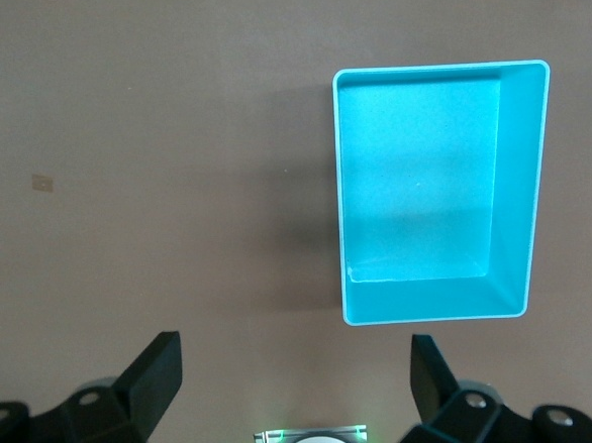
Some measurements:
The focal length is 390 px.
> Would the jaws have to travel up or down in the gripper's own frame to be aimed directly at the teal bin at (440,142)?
Up
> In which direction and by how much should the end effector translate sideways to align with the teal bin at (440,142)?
Right by 0.176 meters
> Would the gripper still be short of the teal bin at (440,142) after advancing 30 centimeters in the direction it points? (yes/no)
Yes
